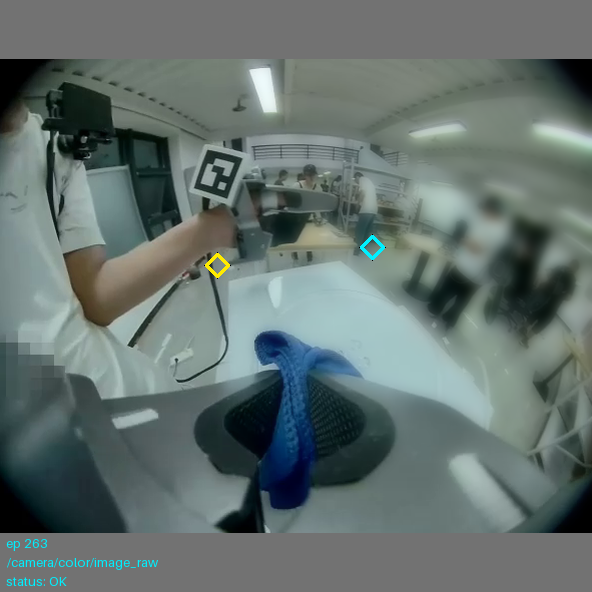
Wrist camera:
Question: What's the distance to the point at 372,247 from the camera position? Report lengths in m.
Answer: 3.21 meters

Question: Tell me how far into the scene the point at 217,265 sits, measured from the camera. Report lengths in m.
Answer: 2.60 meters

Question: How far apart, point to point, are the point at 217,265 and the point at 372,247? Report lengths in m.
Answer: 3.36 meters

